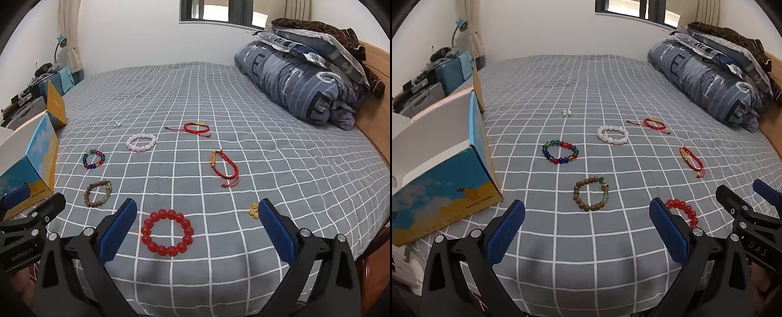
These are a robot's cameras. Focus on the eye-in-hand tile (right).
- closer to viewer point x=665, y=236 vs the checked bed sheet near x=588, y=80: point x=665, y=236
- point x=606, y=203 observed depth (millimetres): 220
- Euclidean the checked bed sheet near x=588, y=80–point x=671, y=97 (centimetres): 42
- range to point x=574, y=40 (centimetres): 92
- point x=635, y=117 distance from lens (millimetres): 419
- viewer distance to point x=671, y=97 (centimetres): 63
